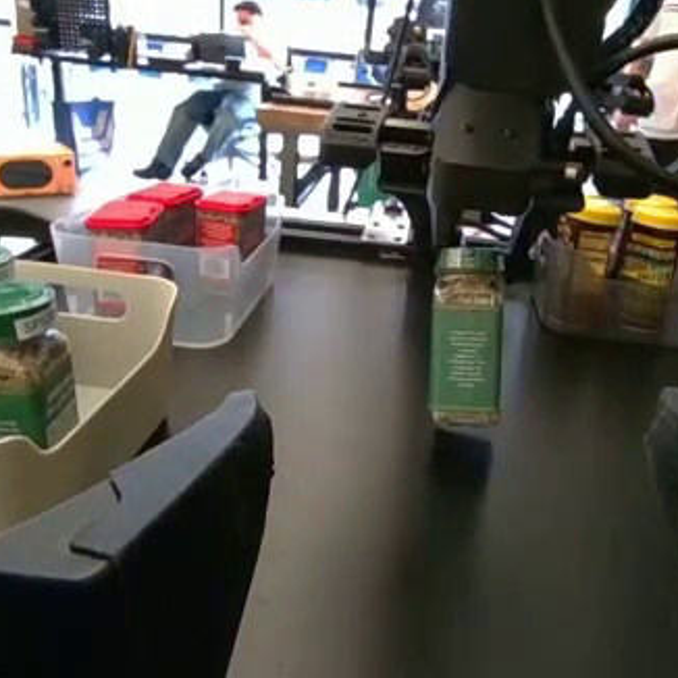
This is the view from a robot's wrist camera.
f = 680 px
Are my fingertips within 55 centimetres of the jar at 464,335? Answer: yes
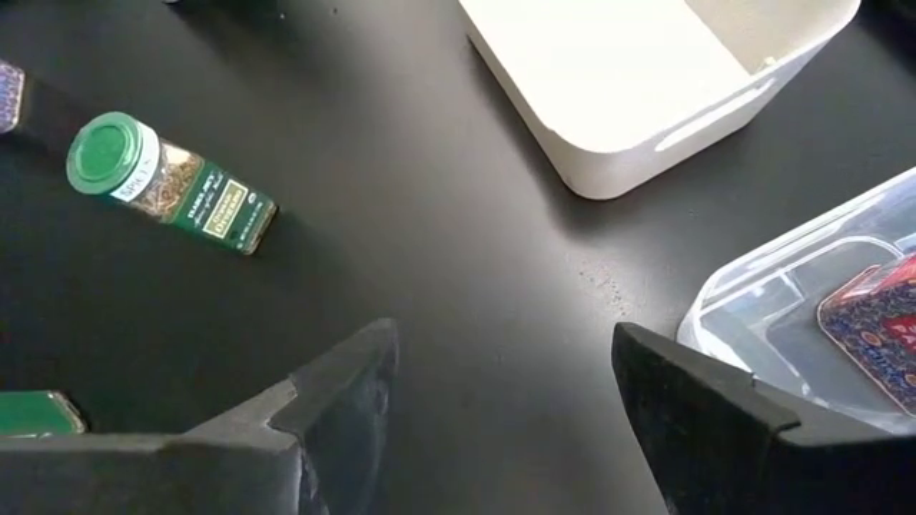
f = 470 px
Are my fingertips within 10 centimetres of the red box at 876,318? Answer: no
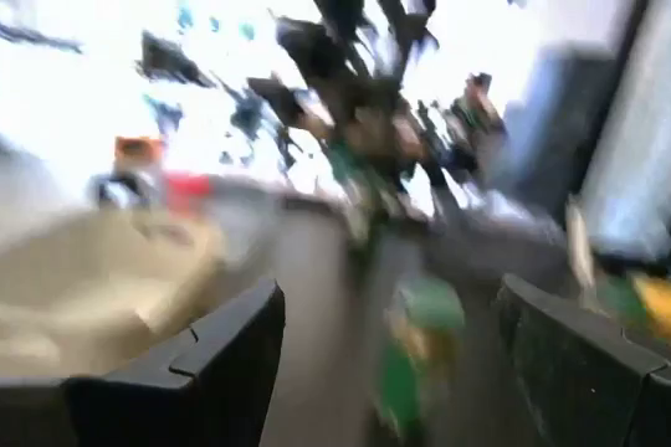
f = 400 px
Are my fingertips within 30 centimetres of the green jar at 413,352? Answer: yes
